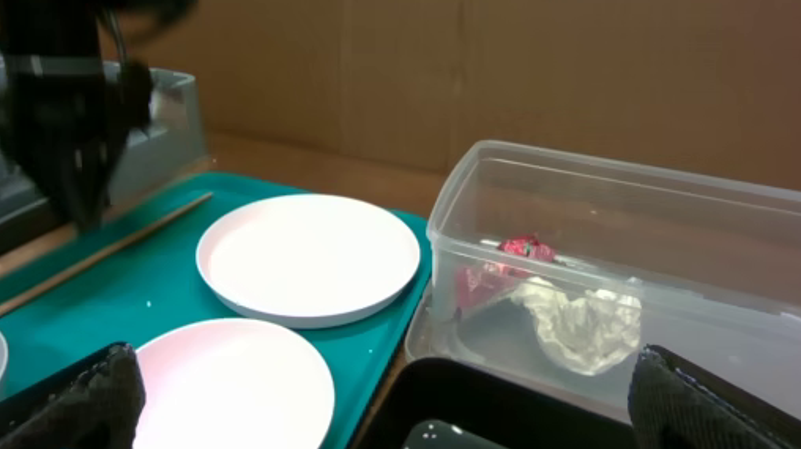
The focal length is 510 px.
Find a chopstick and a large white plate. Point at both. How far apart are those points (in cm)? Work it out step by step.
Chopstick: at (133, 238), depth ≈ 46.0 cm
Large white plate: at (309, 256), depth ≈ 44.8 cm
Offset in the image plane ≈ 16.2 cm
Depth offset = 46.0 − 44.8 = 1.2 cm
Total distance = √(offset in the image plane² + depth offset²) = √(16.2² + 1.2²) = 16.2 cm
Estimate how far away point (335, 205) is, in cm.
50.5
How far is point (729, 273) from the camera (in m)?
0.418
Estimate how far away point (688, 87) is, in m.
0.516
